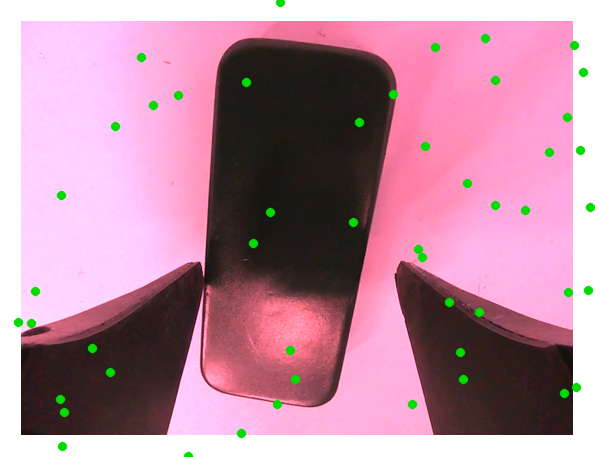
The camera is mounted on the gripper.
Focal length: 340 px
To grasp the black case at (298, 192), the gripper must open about 7.0 centimeters.
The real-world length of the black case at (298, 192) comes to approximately 16.3 centimeters.
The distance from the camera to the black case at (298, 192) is 14.1 centimeters.
